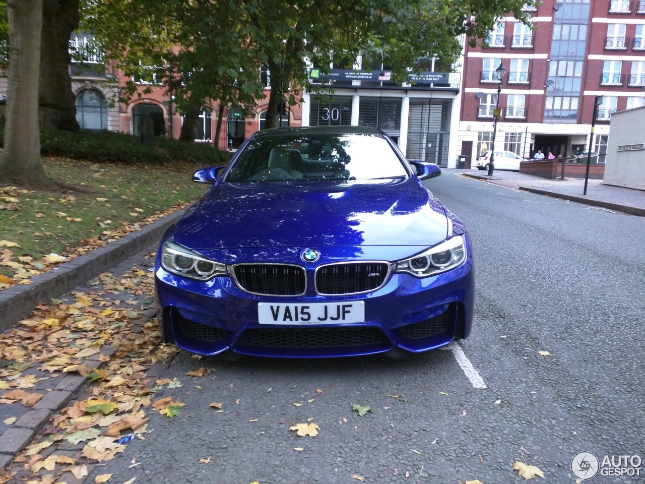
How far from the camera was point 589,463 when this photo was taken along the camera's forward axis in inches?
89.3

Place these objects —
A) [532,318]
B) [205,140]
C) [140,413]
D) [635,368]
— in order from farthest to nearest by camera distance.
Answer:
[205,140]
[532,318]
[635,368]
[140,413]

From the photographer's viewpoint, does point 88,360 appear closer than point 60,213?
Yes

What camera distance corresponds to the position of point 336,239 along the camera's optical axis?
9.81ft

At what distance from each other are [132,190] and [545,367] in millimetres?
7969

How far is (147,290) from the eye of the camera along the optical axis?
4.85 metres

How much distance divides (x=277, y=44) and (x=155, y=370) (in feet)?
30.7

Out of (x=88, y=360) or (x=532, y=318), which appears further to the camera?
(x=532, y=318)

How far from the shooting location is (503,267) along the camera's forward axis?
586cm

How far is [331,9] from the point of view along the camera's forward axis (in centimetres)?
1279

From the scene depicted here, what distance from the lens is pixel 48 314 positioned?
4023mm

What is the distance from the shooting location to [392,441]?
246 centimetres

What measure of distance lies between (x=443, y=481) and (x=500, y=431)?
20.5 inches

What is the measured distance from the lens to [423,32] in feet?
64.8

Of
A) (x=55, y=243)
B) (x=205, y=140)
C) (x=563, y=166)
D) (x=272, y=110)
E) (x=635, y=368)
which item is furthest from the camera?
(x=205, y=140)

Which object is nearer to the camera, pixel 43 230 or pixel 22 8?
pixel 43 230

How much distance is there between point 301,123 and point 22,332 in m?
42.7

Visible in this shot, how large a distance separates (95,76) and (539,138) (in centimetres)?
4176

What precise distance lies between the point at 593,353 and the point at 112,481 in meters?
3.01

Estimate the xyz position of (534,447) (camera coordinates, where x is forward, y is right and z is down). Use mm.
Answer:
(2389, 987, 957)

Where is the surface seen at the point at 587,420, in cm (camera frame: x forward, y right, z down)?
(261, 135, 91)

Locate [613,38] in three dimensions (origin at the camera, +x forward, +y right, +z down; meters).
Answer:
(47.97, 27.11, -19.02)

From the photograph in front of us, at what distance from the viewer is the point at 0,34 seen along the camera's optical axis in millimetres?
18859
